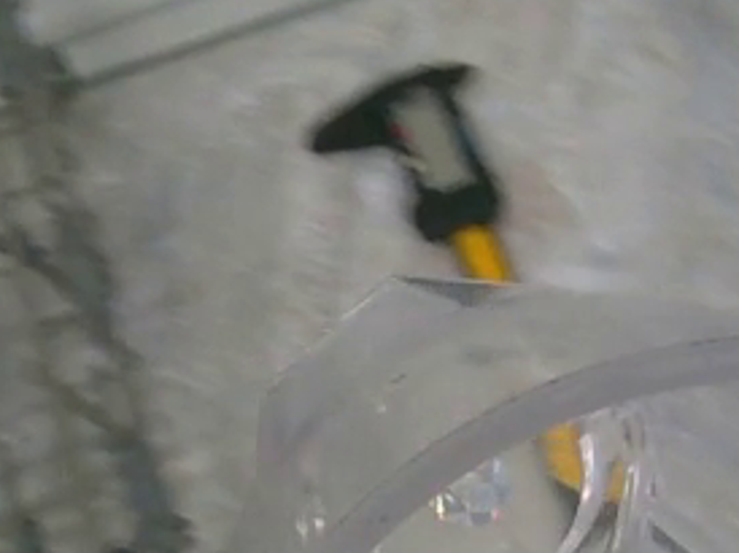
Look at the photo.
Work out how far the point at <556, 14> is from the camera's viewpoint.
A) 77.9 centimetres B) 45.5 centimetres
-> B) 45.5 centimetres
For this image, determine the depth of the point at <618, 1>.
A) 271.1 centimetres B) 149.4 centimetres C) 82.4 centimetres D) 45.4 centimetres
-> D) 45.4 centimetres
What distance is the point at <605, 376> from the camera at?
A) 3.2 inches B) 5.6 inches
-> A) 3.2 inches
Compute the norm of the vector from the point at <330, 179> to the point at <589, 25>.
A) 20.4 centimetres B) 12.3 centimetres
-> B) 12.3 centimetres
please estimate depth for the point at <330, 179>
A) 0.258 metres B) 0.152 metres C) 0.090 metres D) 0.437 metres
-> D) 0.437 metres
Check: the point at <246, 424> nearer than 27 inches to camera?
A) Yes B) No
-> A) Yes
